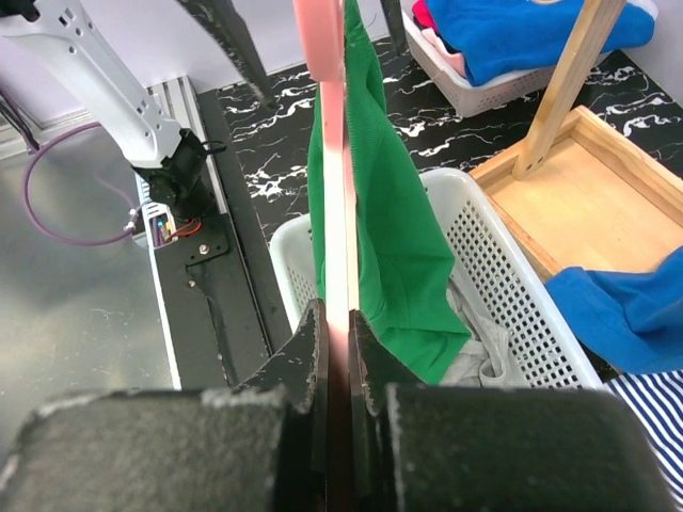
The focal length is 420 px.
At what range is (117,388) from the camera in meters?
0.539

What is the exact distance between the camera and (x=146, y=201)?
0.668m

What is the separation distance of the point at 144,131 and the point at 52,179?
36.5 centimetres

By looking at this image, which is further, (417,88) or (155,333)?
(417,88)

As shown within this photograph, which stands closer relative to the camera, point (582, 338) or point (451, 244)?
point (582, 338)

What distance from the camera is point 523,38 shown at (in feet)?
1.903

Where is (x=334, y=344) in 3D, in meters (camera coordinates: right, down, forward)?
(-0.003, 0.023, 0.116)

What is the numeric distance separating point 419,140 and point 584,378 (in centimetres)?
43.3

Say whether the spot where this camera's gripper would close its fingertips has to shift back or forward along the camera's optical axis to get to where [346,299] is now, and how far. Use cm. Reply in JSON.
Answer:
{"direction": "back", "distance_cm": 2.3}

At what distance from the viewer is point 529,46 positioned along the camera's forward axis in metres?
0.579

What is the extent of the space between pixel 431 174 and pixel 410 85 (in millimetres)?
295

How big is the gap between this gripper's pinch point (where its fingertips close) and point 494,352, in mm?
385

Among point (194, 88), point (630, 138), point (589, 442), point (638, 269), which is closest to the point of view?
point (589, 442)

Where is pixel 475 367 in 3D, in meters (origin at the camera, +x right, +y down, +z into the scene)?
(0.147, 0.121, 0.471)

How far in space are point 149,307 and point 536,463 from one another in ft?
2.069

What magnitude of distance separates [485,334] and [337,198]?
408 millimetres

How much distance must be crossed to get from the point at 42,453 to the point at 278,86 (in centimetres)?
81.2

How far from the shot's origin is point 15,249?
25.70 inches

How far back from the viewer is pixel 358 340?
105mm

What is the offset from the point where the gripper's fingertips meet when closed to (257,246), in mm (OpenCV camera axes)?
(-129, -40, 473)

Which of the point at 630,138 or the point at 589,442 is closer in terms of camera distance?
the point at 589,442

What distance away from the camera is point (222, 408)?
0.123ft

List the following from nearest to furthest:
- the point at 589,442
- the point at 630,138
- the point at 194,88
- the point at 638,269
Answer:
the point at 589,442
the point at 638,269
the point at 630,138
the point at 194,88

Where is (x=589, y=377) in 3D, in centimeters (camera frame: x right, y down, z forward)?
(23.8, 11.4, 40.3)

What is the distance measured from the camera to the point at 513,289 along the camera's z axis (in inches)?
18.72

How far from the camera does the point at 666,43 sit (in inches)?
25.85

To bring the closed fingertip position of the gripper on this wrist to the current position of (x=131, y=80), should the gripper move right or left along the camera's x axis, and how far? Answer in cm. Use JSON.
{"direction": "left", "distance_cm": 22.8}
